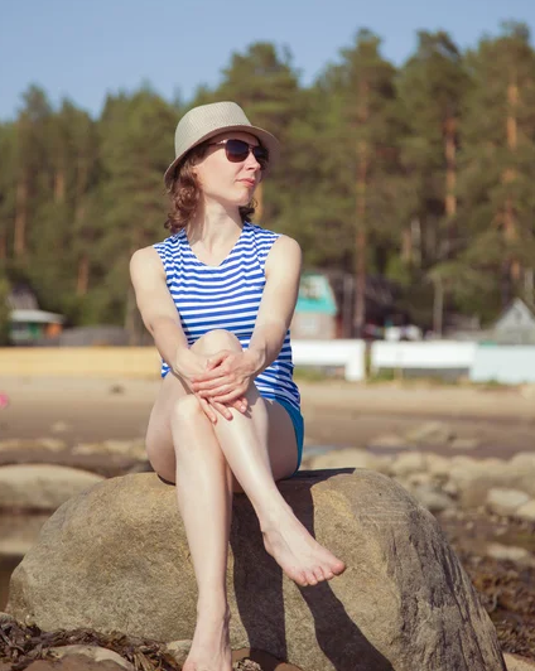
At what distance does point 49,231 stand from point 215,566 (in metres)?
56.2

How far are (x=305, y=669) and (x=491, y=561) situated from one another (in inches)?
139

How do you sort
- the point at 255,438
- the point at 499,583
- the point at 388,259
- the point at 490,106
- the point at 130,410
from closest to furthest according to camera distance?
1. the point at 255,438
2. the point at 499,583
3. the point at 130,410
4. the point at 490,106
5. the point at 388,259

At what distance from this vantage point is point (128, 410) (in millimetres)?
18947

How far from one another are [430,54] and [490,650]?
46.5 meters

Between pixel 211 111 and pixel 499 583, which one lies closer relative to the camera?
pixel 211 111

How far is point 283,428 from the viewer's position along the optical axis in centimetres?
346

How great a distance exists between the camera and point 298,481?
148 inches

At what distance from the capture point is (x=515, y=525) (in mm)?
8187

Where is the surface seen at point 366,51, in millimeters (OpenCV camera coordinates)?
(4080, -11721, 42873)

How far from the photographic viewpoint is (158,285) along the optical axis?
3688 millimetres

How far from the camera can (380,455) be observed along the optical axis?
12443mm

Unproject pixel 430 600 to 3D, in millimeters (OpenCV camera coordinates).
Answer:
(564, 917, 3595)

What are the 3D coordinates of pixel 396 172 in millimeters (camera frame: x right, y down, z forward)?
(5751, -7266, 46290)

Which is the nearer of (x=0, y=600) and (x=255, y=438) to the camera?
(x=255, y=438)

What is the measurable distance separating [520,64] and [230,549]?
40.3 m

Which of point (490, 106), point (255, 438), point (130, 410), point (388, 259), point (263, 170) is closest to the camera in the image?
point (255, 438)

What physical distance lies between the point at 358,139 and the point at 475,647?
39.6 m

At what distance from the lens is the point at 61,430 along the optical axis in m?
14.7

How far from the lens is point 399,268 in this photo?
164 ft

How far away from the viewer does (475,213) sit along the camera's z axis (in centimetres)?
4502

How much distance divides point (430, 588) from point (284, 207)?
1677 inches
